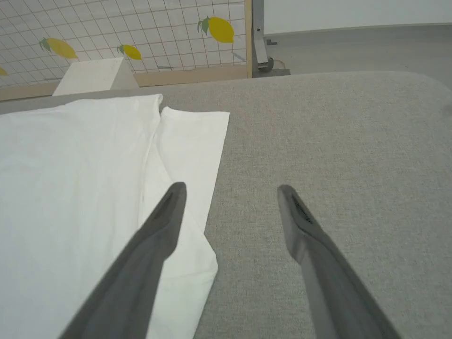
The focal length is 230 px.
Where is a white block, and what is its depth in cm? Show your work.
Location: (104, 74)
Edge pixels: (62, 79), (131, 72)
Apparent size = sqrt((131 - 62)**2 + (79 - 72)**2) = 69 px
Actual size ~ 25.0 cm
Depth = focal length * actual size / apparent size = 230 * 25.0 / 69 = 83.3 cm
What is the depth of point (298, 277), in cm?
22.0
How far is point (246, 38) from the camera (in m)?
0.79
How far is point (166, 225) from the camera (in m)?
0.08
